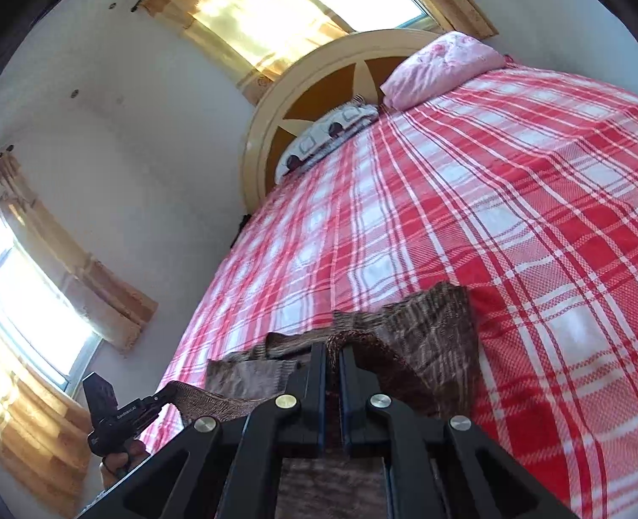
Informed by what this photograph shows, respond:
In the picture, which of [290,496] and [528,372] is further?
[290,496]

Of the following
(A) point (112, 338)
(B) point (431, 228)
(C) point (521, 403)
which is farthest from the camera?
(A) point (112, 338)

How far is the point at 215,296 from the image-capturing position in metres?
0.903

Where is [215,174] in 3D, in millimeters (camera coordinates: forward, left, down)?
(1852, 801, -675)

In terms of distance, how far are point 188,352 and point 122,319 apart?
3.118 ft

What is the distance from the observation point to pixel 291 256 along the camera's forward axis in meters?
0.612

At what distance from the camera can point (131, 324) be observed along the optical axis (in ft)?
4.072

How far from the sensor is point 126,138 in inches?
66.37

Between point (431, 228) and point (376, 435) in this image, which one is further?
point (431, 228)

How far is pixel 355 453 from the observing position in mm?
62

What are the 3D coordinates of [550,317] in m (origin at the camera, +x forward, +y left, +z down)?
(0.138, -0.178, 0.040)

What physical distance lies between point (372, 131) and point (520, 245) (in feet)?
3.100

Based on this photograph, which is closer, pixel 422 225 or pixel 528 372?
pixel 528 372

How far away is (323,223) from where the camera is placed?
0.618m

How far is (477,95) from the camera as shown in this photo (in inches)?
21.95

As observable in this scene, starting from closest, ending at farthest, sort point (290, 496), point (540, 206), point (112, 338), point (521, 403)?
point (521, 403) → point (290, 496) → point (540, 206) → point (112, 338)

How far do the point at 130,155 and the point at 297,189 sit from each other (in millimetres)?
1847

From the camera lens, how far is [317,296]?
1.308ft

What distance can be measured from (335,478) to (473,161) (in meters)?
0.467

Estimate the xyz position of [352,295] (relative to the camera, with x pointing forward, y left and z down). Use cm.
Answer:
(34.1, -4.5, 4.7)

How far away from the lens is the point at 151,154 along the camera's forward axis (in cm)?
178.6

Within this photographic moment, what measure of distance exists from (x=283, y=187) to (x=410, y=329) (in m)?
1.363

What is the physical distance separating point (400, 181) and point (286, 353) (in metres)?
0.377
